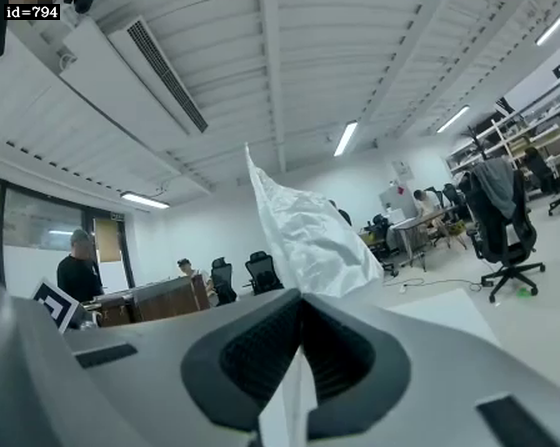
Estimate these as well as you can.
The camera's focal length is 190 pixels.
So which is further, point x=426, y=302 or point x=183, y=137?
point x=183, y=137

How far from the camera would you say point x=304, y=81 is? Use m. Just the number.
1.88

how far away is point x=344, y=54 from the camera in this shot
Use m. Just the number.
1.51

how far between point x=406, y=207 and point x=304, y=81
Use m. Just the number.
3.19

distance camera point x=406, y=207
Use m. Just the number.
3.42

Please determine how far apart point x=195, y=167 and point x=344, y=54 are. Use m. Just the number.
3.00

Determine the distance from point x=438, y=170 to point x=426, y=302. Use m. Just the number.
5.01

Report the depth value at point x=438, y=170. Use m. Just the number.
3.72

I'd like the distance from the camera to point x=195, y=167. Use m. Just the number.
3.27

